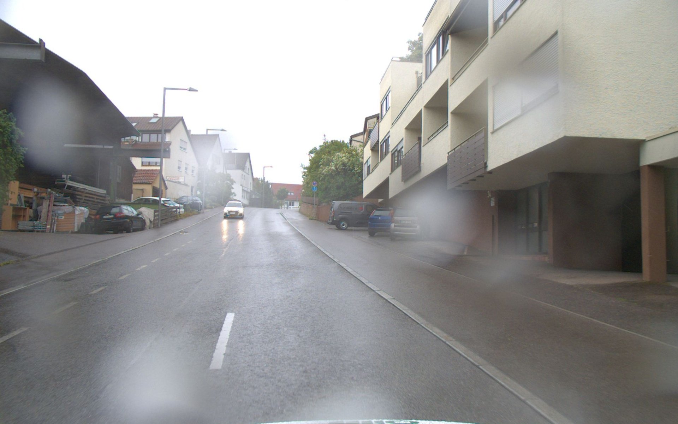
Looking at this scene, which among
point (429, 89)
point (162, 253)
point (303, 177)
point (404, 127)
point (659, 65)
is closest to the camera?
point (659, 65)

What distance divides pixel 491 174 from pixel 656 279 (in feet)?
19.3

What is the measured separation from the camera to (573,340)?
6790 millimetres

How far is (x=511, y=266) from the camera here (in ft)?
51.7

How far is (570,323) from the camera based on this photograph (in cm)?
777

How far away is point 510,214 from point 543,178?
319 cm

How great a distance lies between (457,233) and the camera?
25677mm

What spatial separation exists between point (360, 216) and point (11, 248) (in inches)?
937

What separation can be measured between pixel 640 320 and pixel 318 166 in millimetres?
47418

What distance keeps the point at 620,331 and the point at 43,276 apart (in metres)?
11.5

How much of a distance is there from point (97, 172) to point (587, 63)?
38.3m

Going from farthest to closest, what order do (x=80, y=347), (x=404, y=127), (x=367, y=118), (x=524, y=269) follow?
1. (x=367, y=118)
2. (x=404, y=127)
3. (x=524, y=269)
4. (x=80, y=347)

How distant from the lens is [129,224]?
2904 centimetres

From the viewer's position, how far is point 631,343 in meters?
6.66

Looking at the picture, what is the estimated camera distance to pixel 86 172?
46849 millimetres

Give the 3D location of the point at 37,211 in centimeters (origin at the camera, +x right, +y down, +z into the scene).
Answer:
(-1575, 13, 2929)

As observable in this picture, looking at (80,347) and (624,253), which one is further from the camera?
(624,253)

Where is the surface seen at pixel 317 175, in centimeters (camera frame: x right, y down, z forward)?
(-252, -294, 5269)

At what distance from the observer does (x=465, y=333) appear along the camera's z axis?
23.5 ft

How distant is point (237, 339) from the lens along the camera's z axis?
6926 mm

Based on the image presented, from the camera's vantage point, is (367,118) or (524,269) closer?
(524,269)

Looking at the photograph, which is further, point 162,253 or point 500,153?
point 162,253

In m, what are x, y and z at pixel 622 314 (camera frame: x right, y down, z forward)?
(4.17, 1.52, 8.54)
